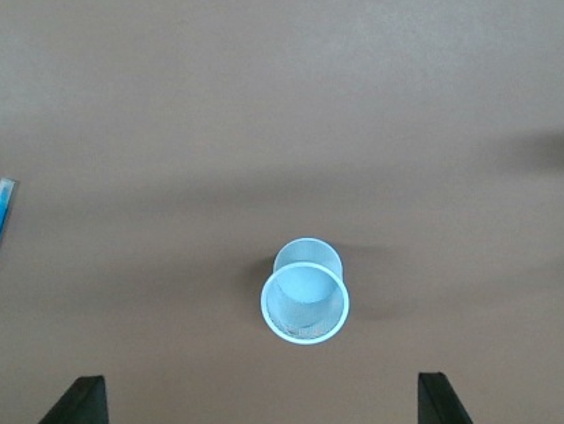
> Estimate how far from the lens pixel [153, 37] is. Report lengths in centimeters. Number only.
59.3
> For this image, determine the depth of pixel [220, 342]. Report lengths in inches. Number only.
26.3
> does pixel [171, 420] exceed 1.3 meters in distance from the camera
nope
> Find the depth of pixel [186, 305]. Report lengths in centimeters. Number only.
66.1
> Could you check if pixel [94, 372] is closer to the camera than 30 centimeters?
nope
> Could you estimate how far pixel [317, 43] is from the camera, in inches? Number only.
22.8
